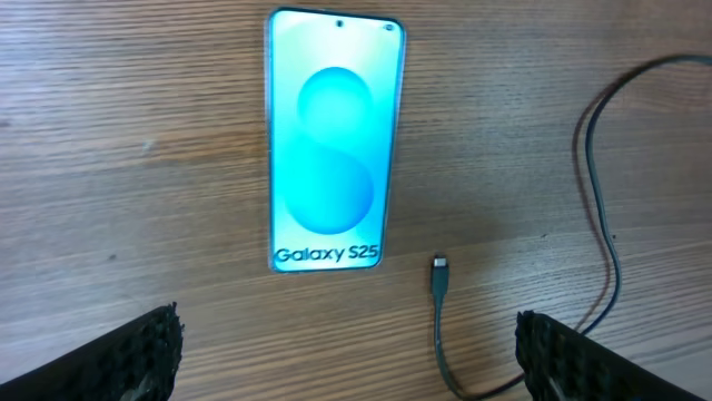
does the gripper's pointing line pass within 25mm of the phone seen at 335,59
No
How much approach distance remains between the fingertips and the phone seen at 335,59? (in millimetres)
127
